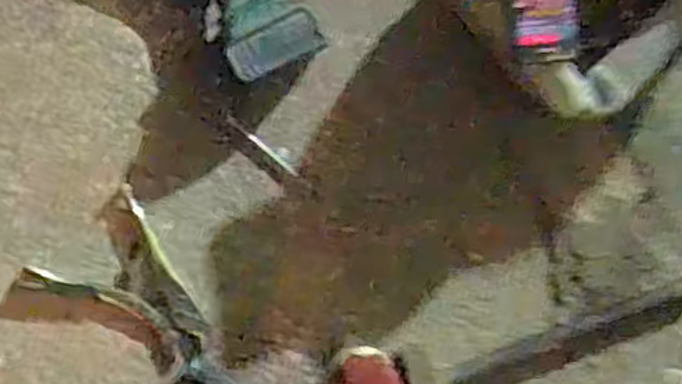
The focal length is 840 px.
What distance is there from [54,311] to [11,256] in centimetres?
7.9

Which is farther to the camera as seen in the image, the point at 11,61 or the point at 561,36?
the point at 11,61

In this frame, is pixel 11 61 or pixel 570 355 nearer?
pixel 11 61

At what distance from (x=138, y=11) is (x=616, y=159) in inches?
23.27

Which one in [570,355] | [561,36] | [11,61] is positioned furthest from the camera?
[570,355]

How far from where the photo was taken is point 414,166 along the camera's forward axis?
1.01 m

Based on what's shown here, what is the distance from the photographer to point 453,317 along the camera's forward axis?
3.363 ft

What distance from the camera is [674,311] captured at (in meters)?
1.05

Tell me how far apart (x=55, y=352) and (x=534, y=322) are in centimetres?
57.0

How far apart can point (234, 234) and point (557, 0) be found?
0.45m

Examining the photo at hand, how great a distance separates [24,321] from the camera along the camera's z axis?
3.208 feet

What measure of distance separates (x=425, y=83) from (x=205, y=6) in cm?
26.9

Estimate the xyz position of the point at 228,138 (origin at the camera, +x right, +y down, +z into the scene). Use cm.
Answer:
(-12.9, -6.1, 96.9)

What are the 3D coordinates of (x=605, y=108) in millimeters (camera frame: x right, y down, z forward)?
(282, -89, 874)

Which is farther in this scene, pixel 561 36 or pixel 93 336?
pixel 93 336

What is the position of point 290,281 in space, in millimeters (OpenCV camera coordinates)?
(-60, 106, 1009)

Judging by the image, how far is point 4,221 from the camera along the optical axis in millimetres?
963

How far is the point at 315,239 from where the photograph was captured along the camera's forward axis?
1005 millimetres

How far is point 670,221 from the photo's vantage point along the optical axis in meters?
1.03

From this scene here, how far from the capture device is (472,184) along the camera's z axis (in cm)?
100.8

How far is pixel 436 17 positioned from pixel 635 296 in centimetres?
43.3

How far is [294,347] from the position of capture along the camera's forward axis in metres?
1.01

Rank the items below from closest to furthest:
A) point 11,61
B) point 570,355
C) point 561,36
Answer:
point 561,36
point 11,61
point 570,355
